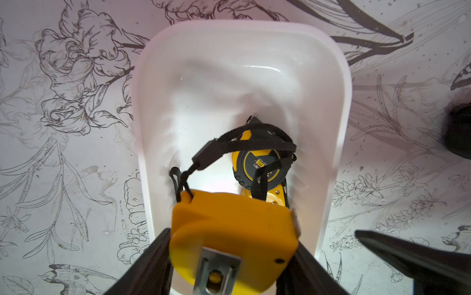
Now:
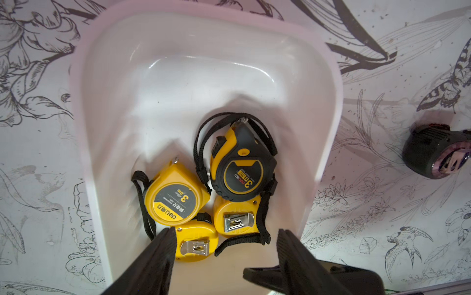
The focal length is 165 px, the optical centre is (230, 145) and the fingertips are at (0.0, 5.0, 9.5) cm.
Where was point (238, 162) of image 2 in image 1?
[255, 152]
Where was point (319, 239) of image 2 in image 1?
[354, 237]
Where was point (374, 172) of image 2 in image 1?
[411, 161]
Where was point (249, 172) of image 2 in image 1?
[266, 161]
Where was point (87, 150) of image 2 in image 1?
[141, 143]
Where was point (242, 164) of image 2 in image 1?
[259, 154]
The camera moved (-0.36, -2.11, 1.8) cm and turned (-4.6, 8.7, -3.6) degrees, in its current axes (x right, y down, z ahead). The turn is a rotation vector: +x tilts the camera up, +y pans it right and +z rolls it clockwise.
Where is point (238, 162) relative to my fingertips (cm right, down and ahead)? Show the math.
Match in image 1: (255, 152)
Lens distortion: small
Corrected for the turn = (255, 152) rotated by (4.6, -8.7, 3.6) degrees = (230, 139)
Shift in y = 139 - 162 = -23 px
Pixels from centre = 139 - 145 = -6 px
Depth = (focal length * move down - pixels from centre * move ahead) / shift = (165 * (-2.11) - (-6) * 1.8) / (-23) = (-348.15 - (-10.8)) / (-23) = -337.35 / (-23) = 14.7 cm
Right of the camera = (x - centre x) * depth / focal length = (238 - 230) * 14.7 / 165 = 0.7 cm
Down from the camera = (y - centre y) * depth / focal length = (162 - 145) * 14.7 / 165 = 1.5 cm
Offset = (right, down, depth) - fingertips = (0.7, 1.5, 14.7) - (0.0, 5.0, 9.5) = (0.7, -3.5, 5.2) cm
Between the fingers? no
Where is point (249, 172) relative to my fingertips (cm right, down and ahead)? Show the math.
Match in image 1: (266, 161)
Lens distortion: small
Corrected for the turn = (266, 161) rotated by (4.6, -8.7, 3.6) degrees = (240, 149)
Shift in y = 149 - 172 = -23 px
Pixels from centre = 149 - 145 = 4 px
Depth = (focal length * move down - pixels from centre * move ahead) / shift = (165 * (-2.11) - 4 * 1.8) / (-23) = (-348.15 - 7.2) / (-23) = -355.35 / (-23) = 15.5 cm
Right of the camera = (x - centre x) * depth / focal length = (249 - 230) * 15.5 / 165 = 1.8 cm
Down from the camera = (y - centre y) * depth / focal length = (172 - 145) * 15.5 / 165 = 2.5 cm
Offset = (right, down, depth) - fingertips = (1.8, 2.5, 15.5) - (0.0, 5.0, 9.5) = (1.8, -2.5, 6.0) cm
Between the fingers? no
